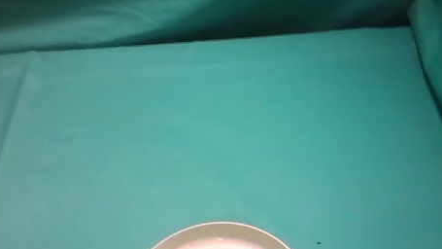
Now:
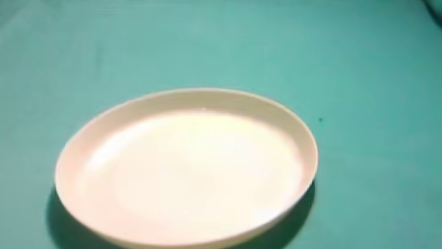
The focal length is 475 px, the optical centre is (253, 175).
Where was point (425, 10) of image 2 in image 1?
[418, 56]
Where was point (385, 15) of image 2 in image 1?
[378, 67]
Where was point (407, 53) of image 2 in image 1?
[396, 131]
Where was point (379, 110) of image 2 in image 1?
[368, 216]
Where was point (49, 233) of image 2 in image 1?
out of view
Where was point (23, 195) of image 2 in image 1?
out of view
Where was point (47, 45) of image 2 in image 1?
[63, 135]
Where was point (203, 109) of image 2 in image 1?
[218, 236]
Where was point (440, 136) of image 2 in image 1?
out of view
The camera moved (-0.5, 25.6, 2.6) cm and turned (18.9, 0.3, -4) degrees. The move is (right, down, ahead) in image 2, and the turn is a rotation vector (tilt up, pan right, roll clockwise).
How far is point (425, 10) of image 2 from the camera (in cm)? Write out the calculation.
Same point in image 1: (418, 56)
Lens distortion: small
Without the rotation = (418, 56) rotated by (-18.9, -0.3, 4) degrees = (414, 227)
Disparity in y = 227 − 10 = 217 px
Pixels from centre = 227 − 175 = 52 px
Depth = (focal length × move down − pixels from centre × move ahead) ÷ disparity = (475 × 25.6 − 52 × 2.6) ÷ 217 = (12160 − 135.2) ÷ 217 = 12024.8 ÷ 217 = 55.4 cm
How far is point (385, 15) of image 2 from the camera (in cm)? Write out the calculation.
Same point in image 1: (378, 67)
Lens distortion: small
Without the rotation = (378, 67) rotated by (-18.9, -0.3, 4) degrees = (375, 234)
Disparity in y = 234 − 15 = 219 px
Pixels from centre = 234 − 175 = 59 px
Depth = (focal length × move down − pixels from centre × move ahead) ÷ disparity = (475 × 25.6 − 59 × 2.6) ÷ 219 = (12160 − 153.4) ÷ 219 = 12006.6 ÷ 219 = 54.8 cm
